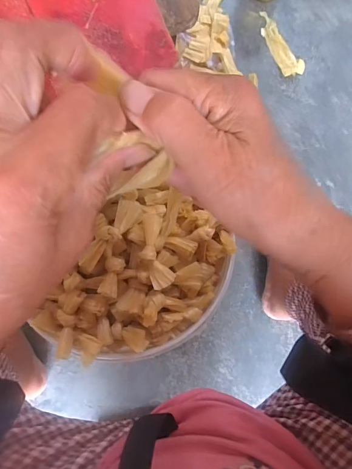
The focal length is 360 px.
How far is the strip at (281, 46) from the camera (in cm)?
74.6
